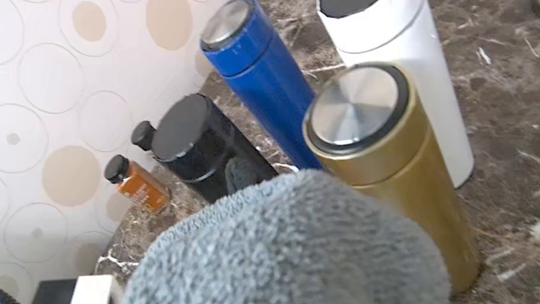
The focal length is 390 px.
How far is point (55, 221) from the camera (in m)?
0.71
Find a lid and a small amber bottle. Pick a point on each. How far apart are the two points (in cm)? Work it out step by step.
Lid: pixel (359, 106), depth ≈ 21.6 cm
Small amber bottle: pixel (140, 187), depth ≈ 62.1 cm
Offset in the image plane ≈ 21.2 cm
Depth offset = 62.1 - 21.6 = 40.5 cm
Straight-line distance = √(offset in the image plane² + depth offset²) = √(21.2² + 40.5²) = 45.7 cm
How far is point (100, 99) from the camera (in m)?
0.71
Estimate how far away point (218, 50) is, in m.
0.34
